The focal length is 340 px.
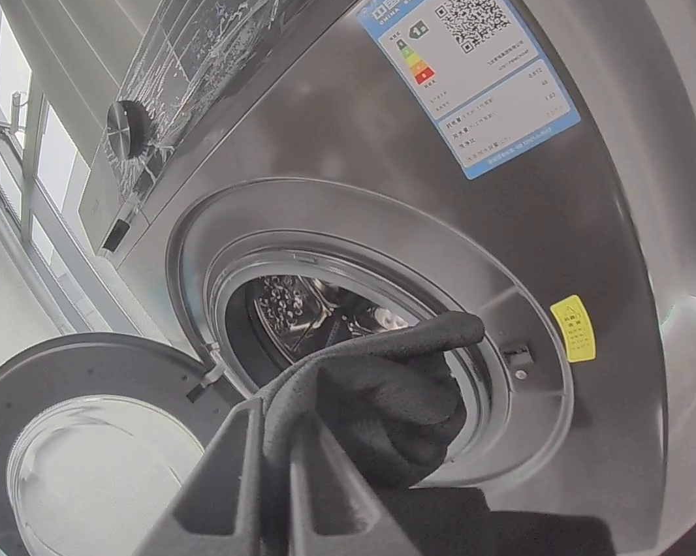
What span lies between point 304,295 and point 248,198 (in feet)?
1.535

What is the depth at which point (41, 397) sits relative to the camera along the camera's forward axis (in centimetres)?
32.1

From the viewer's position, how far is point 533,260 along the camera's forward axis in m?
0.194

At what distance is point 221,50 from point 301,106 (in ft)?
0.217

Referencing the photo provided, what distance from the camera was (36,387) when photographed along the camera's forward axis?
1.044ft

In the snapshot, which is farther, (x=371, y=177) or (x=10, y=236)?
(x=10, y=236)

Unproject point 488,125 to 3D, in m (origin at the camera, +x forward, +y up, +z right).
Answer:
(0.160, 0.075, 0.075)

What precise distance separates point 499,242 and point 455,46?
111 mm

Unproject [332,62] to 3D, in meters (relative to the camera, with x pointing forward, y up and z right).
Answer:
(0.167, 0.120, -0.004)

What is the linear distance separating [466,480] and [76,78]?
1.403 m

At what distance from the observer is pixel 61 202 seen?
188.0 cm

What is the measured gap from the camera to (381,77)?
6.46 inches

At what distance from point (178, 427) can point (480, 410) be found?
1.239 ft

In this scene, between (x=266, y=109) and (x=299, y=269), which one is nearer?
(x=266, y=109)

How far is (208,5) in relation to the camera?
0.162 metres

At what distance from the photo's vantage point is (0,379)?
29.2cm

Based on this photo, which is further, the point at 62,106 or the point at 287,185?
the point at 62,106

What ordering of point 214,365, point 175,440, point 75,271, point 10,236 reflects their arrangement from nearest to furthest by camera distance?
point 175,440, point 214,365, point 75,271, point 10,236

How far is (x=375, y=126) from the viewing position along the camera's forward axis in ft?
0.600

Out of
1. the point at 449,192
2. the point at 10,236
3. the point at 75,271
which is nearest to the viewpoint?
the point at 449,192

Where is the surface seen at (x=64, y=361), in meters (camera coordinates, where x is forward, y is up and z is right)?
(0.341, -0.124, -0.356)

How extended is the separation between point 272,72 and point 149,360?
396 mm

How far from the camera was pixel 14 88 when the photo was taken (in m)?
1.292
